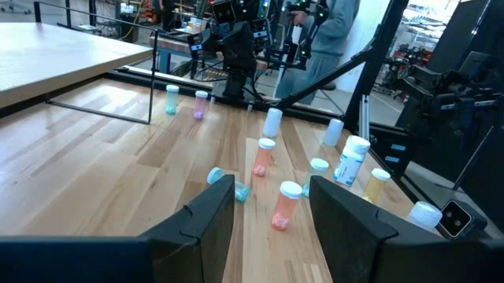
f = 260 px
Taking the white cap seen at 291,189 as the reference, is the white bottle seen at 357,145 farther or closer from the camera's point of view?
Answer: farther
Would moving right or moving left take the gripper toward the white cap seen at 291,189?
Answer: right
Which way do you shift the gripper sideways to widen the gap between it and the white bottle?
Answer: left
Tell me whether the white cap seen at 291,189 needs to go down or up in the image to reach the white bottle.
Answer: up
